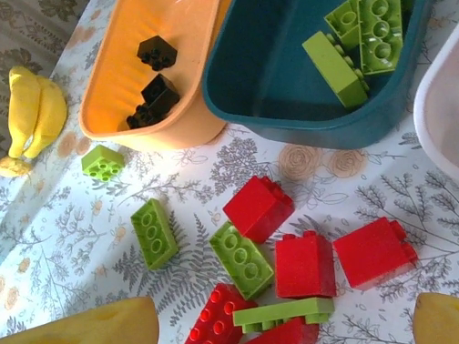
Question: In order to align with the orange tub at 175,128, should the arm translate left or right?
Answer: Left, that's it.

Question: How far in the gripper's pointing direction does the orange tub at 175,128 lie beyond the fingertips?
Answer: Still 9.0 in.

